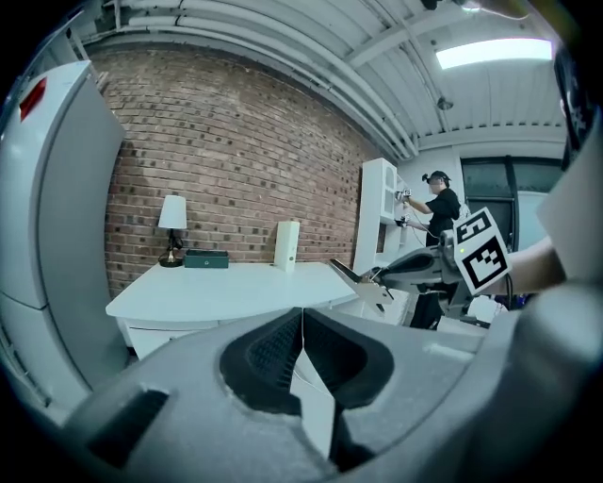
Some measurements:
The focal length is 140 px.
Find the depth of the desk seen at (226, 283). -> 22.9 inches
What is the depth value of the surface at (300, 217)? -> 47.0 inches
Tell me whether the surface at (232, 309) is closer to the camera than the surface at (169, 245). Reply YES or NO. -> YES
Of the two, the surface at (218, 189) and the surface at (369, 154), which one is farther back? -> The surface at (369, 154)
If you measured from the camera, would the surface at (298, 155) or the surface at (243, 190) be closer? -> The surface at (243, 190)
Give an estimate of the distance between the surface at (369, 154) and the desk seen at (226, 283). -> 87.6 inches
